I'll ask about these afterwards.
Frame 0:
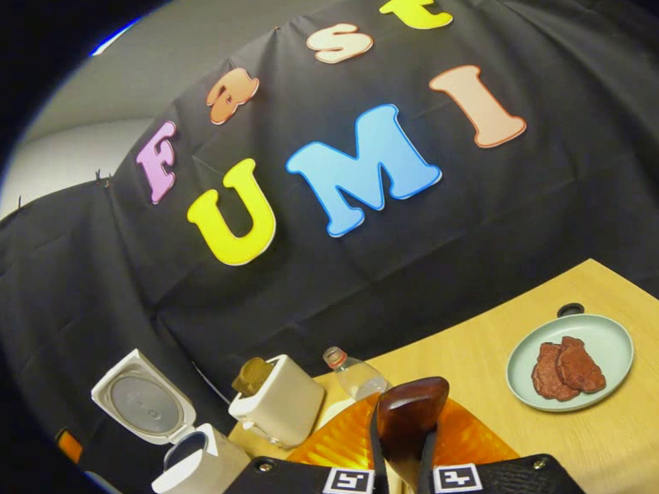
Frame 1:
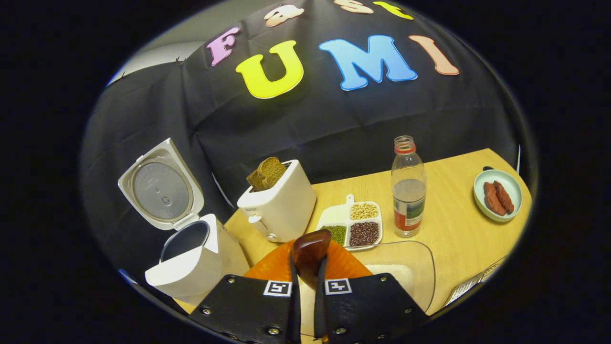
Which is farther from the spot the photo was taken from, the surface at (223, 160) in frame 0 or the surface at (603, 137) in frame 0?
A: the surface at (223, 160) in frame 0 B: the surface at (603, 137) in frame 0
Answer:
A
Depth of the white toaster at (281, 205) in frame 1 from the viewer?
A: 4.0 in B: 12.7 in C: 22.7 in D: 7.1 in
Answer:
B
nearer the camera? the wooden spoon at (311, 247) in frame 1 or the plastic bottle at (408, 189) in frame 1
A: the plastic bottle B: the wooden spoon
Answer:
B
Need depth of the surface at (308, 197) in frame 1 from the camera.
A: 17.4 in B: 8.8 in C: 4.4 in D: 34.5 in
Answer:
A
